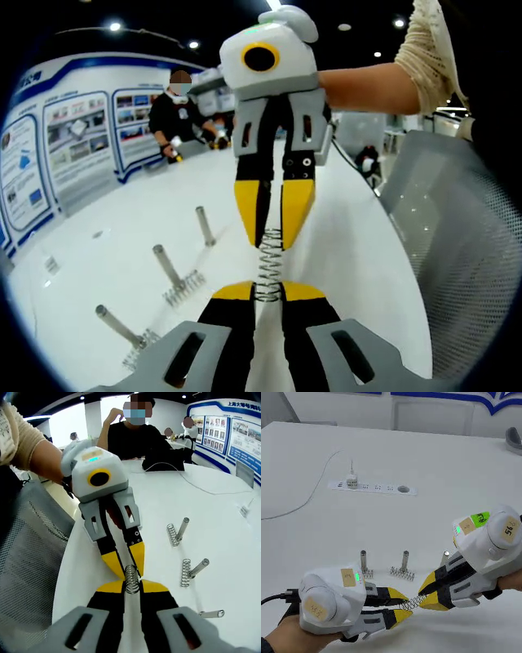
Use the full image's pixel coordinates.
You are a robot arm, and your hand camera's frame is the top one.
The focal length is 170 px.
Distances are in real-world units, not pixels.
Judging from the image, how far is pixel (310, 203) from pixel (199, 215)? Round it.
About 15 cm apart.

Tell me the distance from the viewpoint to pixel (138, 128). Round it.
Somewhere near 171 cm.

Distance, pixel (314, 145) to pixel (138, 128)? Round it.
252 cm

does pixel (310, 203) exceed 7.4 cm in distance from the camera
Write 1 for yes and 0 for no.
1

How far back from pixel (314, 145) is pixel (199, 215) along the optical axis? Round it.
by 10 cm

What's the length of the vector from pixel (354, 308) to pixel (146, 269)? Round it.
Estimated: 25 cm.

